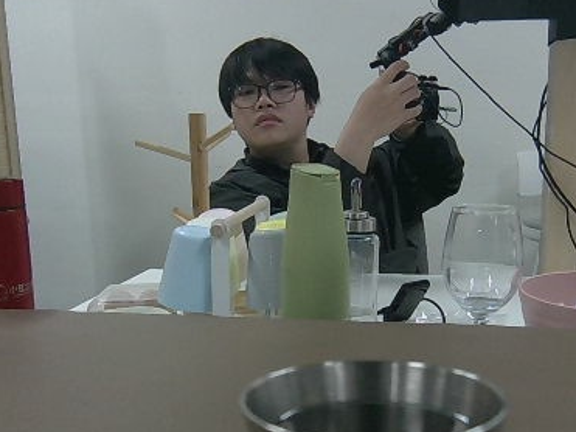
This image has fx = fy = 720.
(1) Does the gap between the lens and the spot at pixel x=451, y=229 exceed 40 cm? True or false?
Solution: True
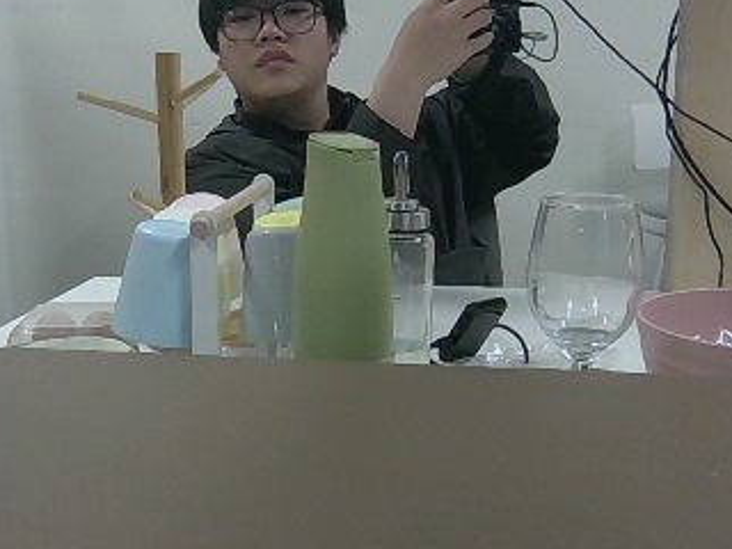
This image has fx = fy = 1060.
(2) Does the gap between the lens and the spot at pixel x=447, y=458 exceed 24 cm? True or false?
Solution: True
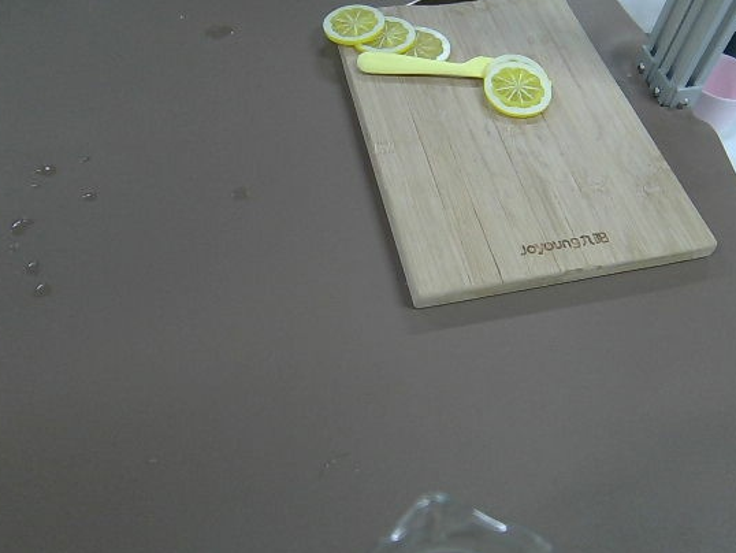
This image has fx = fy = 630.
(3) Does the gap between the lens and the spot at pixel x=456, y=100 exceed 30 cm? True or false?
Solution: True
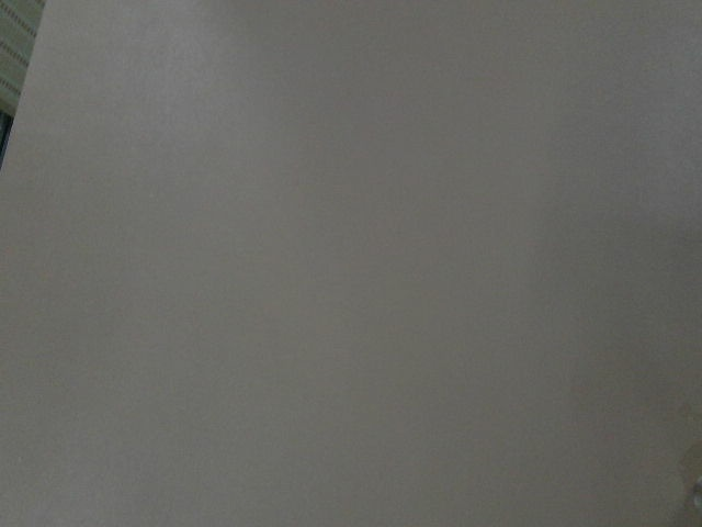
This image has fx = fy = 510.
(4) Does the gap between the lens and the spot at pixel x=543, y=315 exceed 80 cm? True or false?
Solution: False
